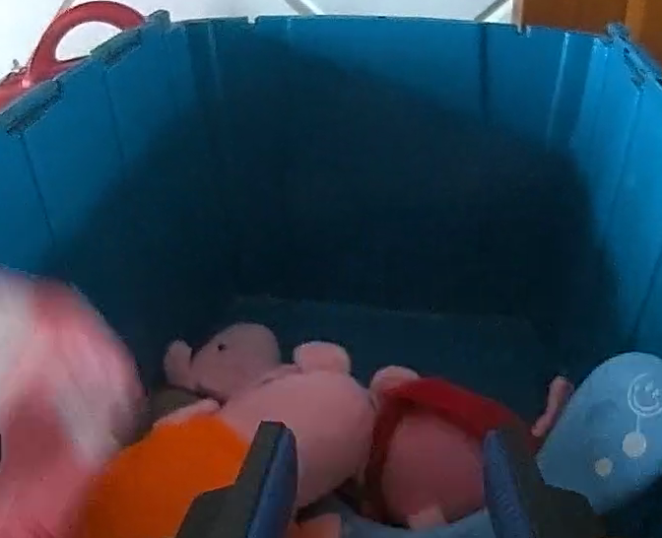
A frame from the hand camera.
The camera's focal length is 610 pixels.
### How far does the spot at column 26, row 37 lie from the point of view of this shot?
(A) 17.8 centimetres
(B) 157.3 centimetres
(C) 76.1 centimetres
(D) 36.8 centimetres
C

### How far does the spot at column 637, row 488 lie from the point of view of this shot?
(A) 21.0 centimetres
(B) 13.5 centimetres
A

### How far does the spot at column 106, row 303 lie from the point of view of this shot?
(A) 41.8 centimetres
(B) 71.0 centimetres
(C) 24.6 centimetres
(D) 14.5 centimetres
A

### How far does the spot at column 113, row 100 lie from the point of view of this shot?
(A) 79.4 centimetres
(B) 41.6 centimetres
B

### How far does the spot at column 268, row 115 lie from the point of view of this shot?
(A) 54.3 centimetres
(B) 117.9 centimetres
A

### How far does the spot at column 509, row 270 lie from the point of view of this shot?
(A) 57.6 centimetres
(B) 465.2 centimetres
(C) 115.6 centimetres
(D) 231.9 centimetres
A

